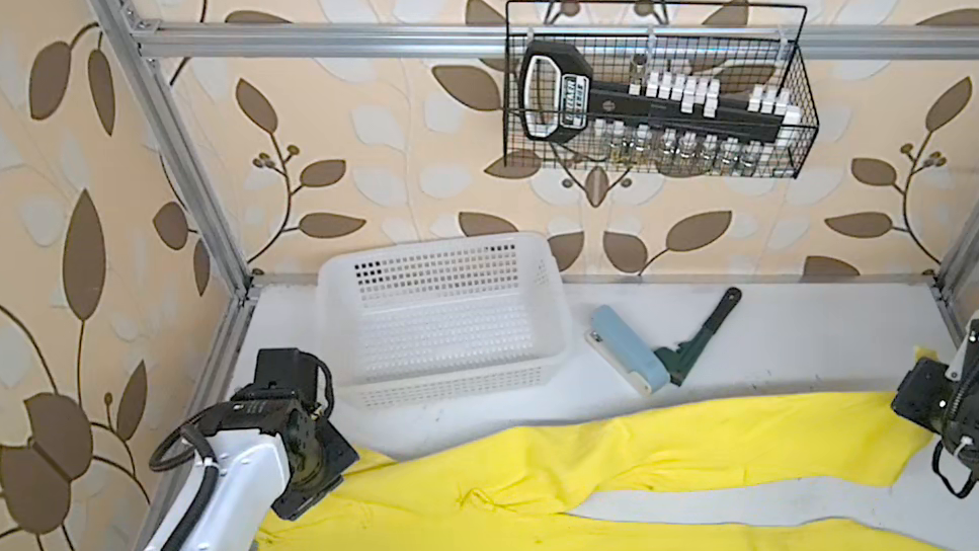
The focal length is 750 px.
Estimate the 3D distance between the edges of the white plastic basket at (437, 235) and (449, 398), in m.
0.274
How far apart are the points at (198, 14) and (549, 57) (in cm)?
46.1
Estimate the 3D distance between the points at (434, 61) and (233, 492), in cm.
65.5
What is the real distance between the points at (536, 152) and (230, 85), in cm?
42.8
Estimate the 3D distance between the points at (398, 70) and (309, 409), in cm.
49.7
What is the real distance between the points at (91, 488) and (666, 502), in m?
0.706
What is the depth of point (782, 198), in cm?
114.0
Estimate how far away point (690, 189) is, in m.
1.139
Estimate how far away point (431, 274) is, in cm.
116.0
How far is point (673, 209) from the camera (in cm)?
115.6
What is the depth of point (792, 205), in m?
1.154
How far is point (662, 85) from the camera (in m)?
0.838
